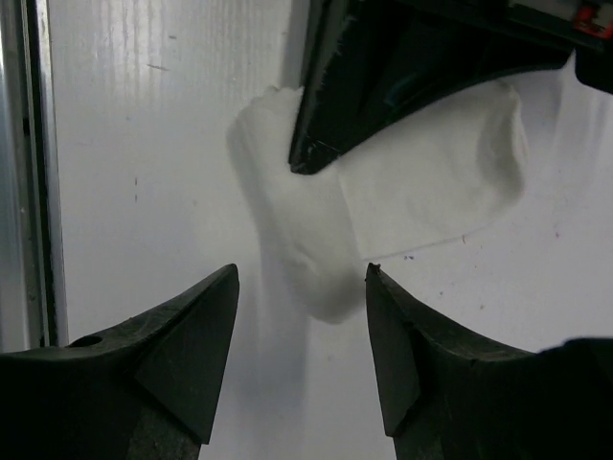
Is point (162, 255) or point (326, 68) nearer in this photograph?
point (326, 68)

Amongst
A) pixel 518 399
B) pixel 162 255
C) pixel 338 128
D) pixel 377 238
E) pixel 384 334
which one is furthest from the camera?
pixel 377 238

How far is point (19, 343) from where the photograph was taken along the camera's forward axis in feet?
0.595

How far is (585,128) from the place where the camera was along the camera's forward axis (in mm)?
228

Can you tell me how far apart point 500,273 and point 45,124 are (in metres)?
0.258

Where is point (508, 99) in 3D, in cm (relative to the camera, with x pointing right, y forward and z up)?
(11.0, 21.2, 7.3)

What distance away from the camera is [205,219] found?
19.0 cm

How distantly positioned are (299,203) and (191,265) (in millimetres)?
64

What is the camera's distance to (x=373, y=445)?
239mm

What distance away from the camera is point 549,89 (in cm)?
21.7

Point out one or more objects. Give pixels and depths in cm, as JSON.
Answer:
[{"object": "plain white sock", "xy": [316, 260], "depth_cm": 20.7}]

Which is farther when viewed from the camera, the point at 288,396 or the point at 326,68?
the point at 288,396

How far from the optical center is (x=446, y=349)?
70 mm

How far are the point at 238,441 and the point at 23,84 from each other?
0.696 feet

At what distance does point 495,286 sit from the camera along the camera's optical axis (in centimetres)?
23.6

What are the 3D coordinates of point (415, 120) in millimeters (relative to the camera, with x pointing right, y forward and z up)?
(55, 203, 58)

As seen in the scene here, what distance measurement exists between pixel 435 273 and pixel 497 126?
0.301 feet

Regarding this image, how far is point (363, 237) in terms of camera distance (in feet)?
0.691
